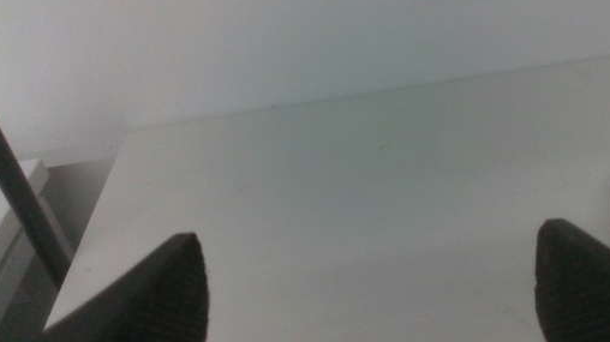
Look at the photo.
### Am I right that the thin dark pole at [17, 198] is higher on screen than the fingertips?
Yes.

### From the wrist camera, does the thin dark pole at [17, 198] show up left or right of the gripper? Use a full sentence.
To center on the thin dark pole at [17, 198], the arm must translate left.

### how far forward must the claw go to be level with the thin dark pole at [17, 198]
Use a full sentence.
The axial distance from the jaws to the thin dark pole at [17, 198] is 26.0 cm.

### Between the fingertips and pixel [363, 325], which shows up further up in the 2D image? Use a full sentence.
In the 2D image, the fingertips appear further up.

